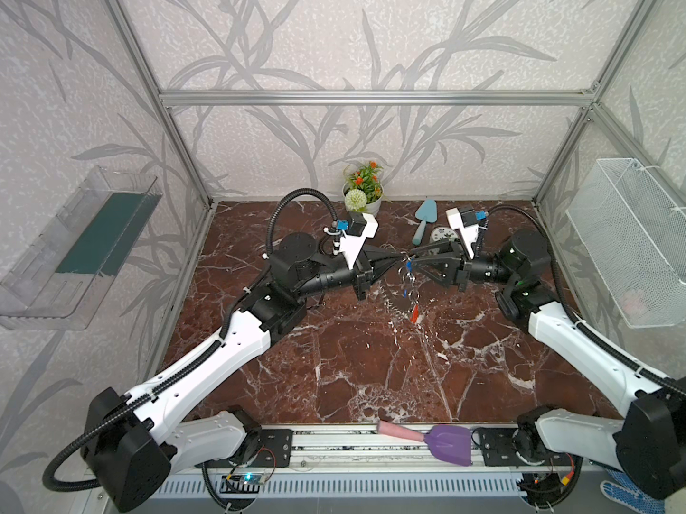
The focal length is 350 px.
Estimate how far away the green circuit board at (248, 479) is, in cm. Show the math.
Physical size ≈ 7.5 cm
Endpoints: (230, 479), (266, 479)
Apparent size = 266 - 230 = 36 px
Depth = focal length × physical size / apparent size = 350 × 7.5 / 36 = 72.9 cm
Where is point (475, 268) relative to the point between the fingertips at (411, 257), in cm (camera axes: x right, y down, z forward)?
11.2, 1.6, -3.3
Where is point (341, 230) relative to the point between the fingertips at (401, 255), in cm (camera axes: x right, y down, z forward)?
-10.5, -4.7, -7.5
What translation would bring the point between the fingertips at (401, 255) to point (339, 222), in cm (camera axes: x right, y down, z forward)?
-10.7, -5.8, -9.0
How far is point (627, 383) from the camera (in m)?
0.439
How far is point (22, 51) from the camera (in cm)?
59.7
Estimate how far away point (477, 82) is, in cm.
96.9
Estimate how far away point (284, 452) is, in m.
0.739
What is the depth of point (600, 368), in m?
0.473
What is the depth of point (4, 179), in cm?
56.5
